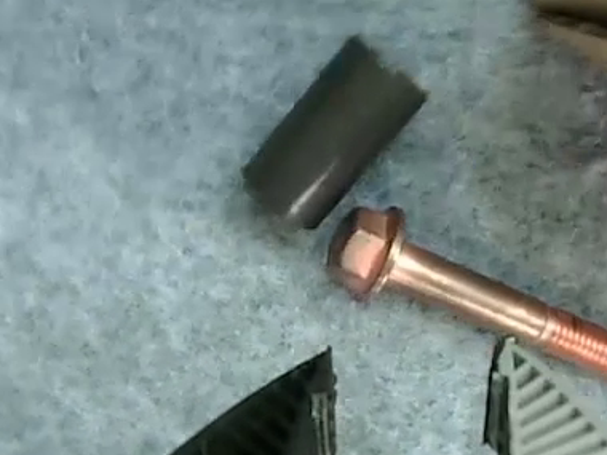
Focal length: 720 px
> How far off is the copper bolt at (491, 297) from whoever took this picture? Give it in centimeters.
14.7 cm
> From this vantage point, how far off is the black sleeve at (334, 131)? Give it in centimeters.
12.7 cm
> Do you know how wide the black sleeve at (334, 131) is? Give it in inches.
0.6 in
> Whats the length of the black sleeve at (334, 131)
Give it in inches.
1.3 in
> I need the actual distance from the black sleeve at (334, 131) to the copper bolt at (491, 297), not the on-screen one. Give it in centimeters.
4.8 cm
